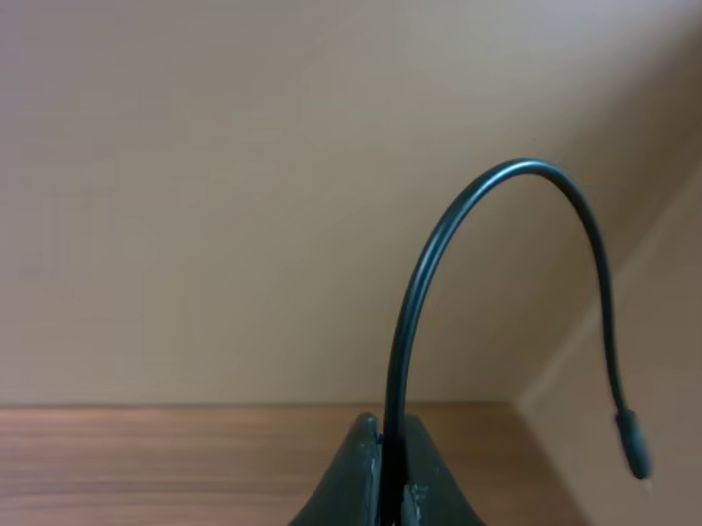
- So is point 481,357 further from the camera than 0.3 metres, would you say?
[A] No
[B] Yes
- B
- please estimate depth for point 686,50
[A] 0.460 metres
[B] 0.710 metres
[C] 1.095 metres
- A
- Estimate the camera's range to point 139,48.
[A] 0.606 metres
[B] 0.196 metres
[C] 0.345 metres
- C
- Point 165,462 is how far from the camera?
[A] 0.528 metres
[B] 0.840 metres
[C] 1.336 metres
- A
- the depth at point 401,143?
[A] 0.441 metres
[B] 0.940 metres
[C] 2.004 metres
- A
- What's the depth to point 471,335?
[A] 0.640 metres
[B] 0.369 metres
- A
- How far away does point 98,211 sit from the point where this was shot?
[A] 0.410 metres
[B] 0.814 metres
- A
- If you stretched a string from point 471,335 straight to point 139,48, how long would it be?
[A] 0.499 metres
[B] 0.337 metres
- A
